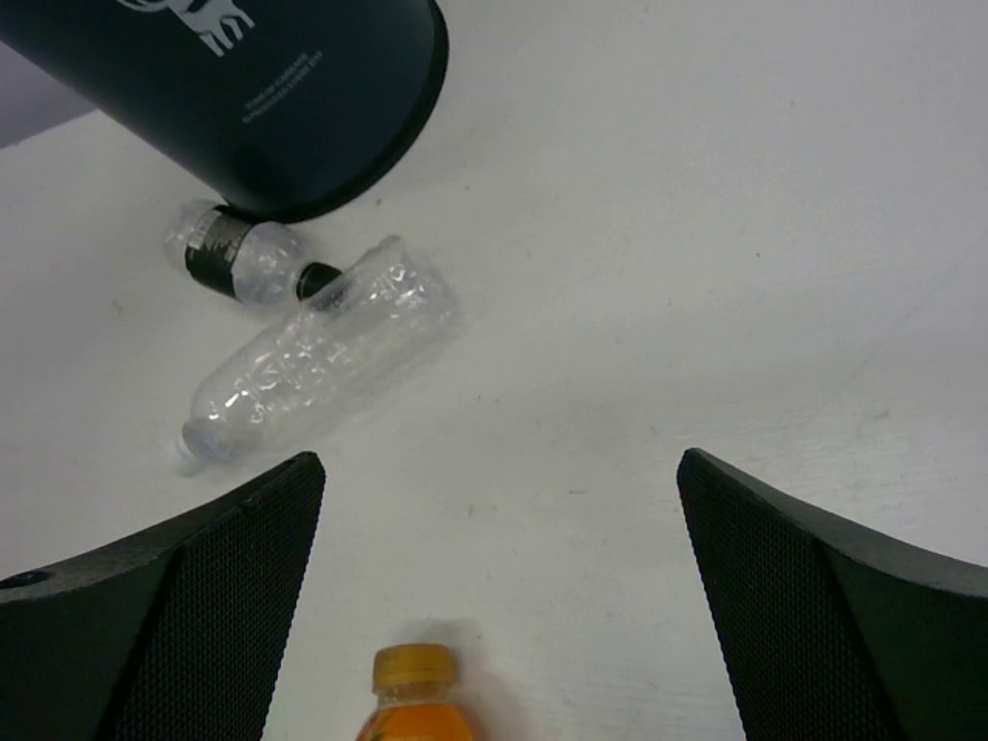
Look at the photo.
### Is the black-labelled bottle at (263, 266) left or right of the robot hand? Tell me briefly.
left

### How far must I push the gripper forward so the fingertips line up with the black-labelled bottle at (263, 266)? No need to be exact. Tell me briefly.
Still 230 mm.

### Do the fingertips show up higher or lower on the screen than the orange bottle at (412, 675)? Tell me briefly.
The fingertips are higher in the photo.

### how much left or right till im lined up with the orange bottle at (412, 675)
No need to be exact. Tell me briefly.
About 44 mm left, I think.

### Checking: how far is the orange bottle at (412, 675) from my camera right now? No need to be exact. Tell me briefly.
Roughly 293 mm.

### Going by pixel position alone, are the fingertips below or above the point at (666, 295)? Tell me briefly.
In the picture, the fingertips are below the point at (666, 295).

